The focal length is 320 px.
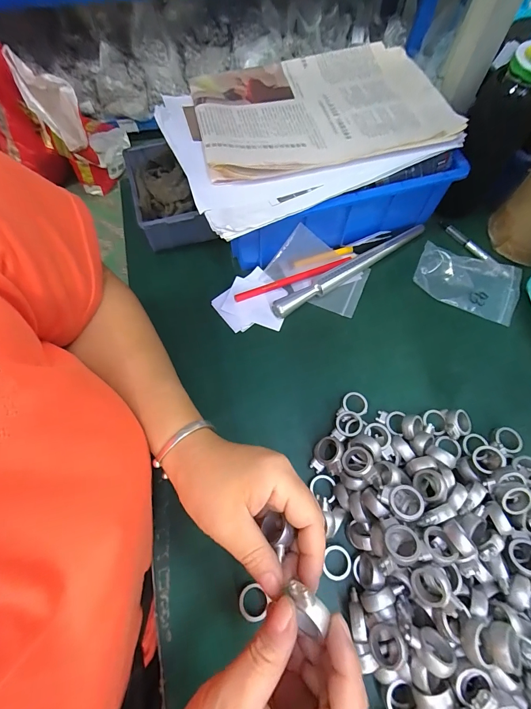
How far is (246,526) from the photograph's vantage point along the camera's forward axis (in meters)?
0.200

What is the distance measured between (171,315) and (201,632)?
306 mm

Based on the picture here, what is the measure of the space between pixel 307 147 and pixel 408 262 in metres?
0.185

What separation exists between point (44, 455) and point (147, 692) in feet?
1.069

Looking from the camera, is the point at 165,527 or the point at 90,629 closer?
the point at 90,629

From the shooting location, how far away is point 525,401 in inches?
13.51

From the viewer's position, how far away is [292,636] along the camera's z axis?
17.3 centimetres

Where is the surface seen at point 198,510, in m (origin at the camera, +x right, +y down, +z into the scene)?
(-0.042, 0.098, 0.205)

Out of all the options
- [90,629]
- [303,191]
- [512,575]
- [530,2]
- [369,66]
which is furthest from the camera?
[530,2]

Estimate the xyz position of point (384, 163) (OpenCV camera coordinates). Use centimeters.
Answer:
(12.8, -20.6, 35.1)

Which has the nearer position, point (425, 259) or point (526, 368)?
point (526, 368)

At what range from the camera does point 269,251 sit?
386mm

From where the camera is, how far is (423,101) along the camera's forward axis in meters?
0.376

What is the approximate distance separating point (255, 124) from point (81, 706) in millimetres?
496

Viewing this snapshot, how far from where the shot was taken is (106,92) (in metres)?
1.851

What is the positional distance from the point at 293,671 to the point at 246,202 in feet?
1.265

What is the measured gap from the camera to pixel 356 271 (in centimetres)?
40.4

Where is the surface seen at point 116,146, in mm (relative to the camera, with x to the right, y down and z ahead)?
(-707, -988, 1541)

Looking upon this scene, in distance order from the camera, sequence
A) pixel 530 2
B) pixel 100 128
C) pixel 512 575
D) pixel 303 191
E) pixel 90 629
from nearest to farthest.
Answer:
pixel 90 629, pixel 512 575, pixel 303 191, pixel 530 2, pixel 100 128

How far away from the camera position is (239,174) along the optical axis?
34.7 cm

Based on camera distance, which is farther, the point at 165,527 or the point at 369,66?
the point at 369,66

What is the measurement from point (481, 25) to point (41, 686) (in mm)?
606

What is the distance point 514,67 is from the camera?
31.1cm
